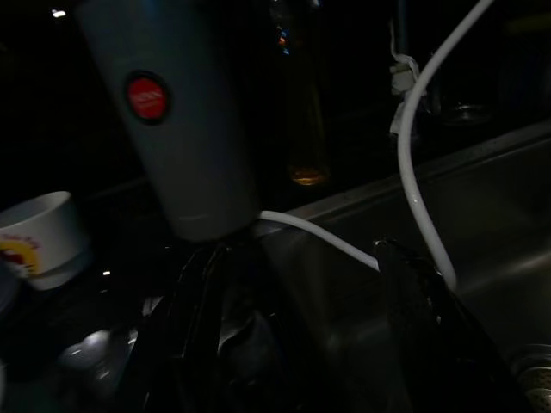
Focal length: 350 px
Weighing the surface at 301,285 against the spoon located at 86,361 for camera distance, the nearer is the spoon located at 86,361.
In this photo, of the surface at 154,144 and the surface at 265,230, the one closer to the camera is the surface at 154,144.
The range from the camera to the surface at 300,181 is 46.2 cm.
